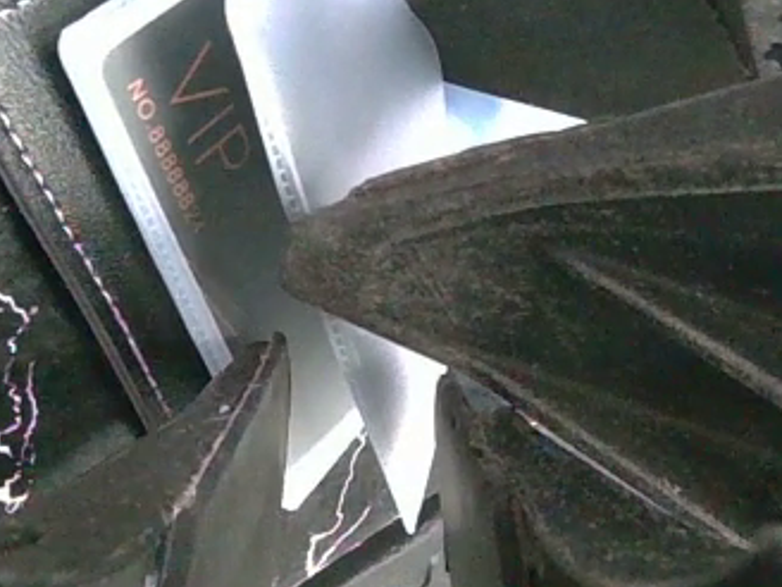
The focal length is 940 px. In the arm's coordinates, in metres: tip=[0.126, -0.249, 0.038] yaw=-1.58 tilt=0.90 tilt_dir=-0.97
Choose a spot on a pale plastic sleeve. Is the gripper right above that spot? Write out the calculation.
Pale plastic sleeve: pixel (339, 82)
Spot straight below the gripper: (357, 375)
Gap right in the image ≈ -0.004 m
Gap up in the image ≈ 0.048 m
Image right, in the arm's axes = (cos(yaw), sin(yaw)) = (cos(-1.58), sin(-1.58)) = (-0.009, -1.000)
Image up, in the arm's axes = (-sin(yaw), cos(yaw)) = (1.000, -0.009)
Move = gap right · image right + gap up · image up = -0.004 · (-0.009, -1.000) + 0.048 · (1.000, -0.009) = (0.048, 0.004) m
Target = tip + move = (0.126, -0.249) + (0.048, 0.004) = (0.174, -0.245) m
Length of the move = √(0.048² + 0.004²) = 0.048 m
Lined up (within 0.02 m)? 0.048 ≥ 0.02, so no
